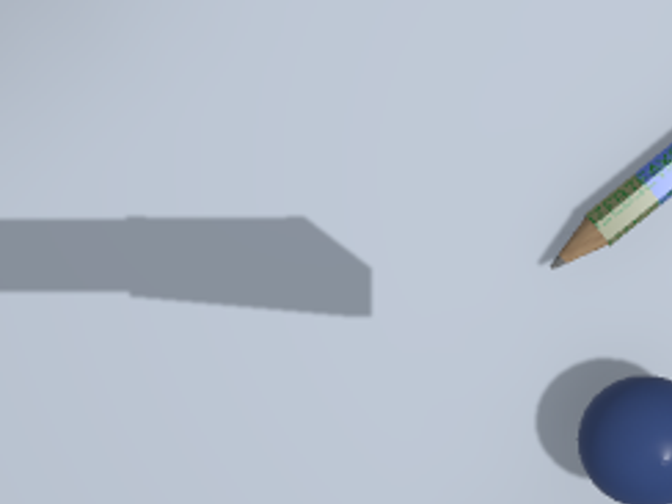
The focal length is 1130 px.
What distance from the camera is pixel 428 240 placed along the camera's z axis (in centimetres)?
24.2

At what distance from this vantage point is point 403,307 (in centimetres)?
24.4

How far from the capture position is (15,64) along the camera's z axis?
0.236 metres

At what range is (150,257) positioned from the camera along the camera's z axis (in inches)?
9.52

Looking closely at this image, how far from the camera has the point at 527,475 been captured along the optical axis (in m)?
0.249

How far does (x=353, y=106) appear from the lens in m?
0.238

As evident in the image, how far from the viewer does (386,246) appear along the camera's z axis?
0.242 m

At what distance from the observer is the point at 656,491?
0.730 ft

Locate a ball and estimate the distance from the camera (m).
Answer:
(645, 442), 0.221 m
